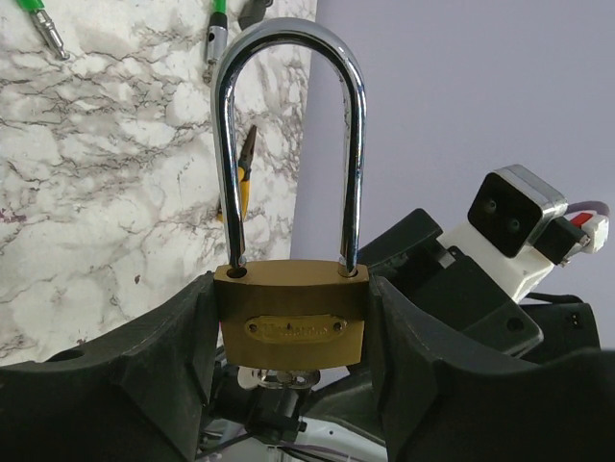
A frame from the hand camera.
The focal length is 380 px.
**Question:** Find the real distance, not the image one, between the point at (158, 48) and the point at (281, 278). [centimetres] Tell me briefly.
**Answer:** Around 34.0 centimeters, point to point.

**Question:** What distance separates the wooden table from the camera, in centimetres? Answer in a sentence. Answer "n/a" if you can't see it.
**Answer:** n/a

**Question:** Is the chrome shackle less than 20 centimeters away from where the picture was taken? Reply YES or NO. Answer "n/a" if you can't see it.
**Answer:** YES

